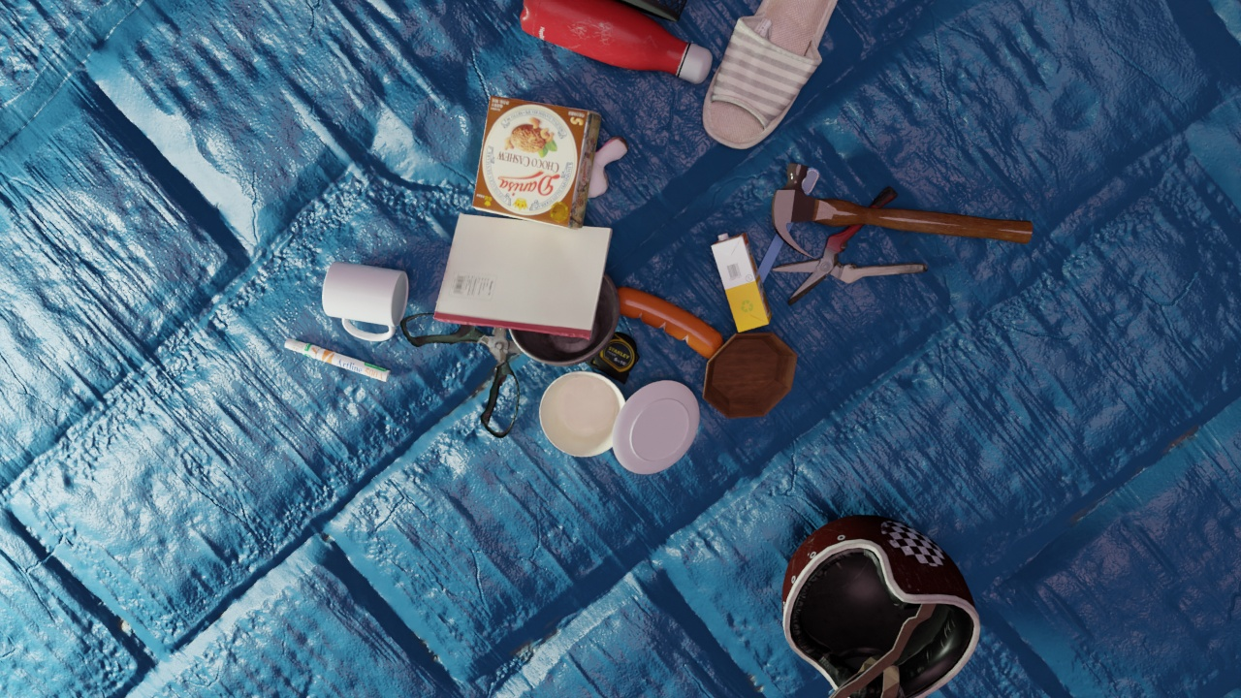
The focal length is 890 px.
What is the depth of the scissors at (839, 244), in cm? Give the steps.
Edge pixels: (893, 189), (789, 303)
Physical size across the view ≈ 20.1 cm
Apparent size = √((893 - 789)² + (303 - 189)²) = 154 px
Depth = focal length · physical size / apparent size = 890 · 20.1 / 154 = 116.2 cm
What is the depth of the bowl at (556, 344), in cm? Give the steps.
Edge pixels: (519, 349), (617, 290)
Physical size across the view ≈ 14.8 cm
Apparent size = √((617 - 519)² + (349 - 290)²) = 114 px
Depth = focal length · physical size / apparent size = 890 · 14.8 / 114 = 115.5 cm
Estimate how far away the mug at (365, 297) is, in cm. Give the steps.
Edge pixels: (321, 300), (407, 300)
Physical size across the view ≈ 11.4 cm
Apparent size = 407 - 321 = 86 px
Depth = focal length · physical size / apparent size = 890 · 11.4 / 86 = 118.0 cm
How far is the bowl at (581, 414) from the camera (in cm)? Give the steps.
Edge pixels: (581, 371), (581, 457)
Physical size across the view ≈ 11.5 cm
Apparent size = 457 - 371 = 86 px
Depth = focal length · physical size / apparent size = 890 · 11.5 / 86 = 119.0 cm
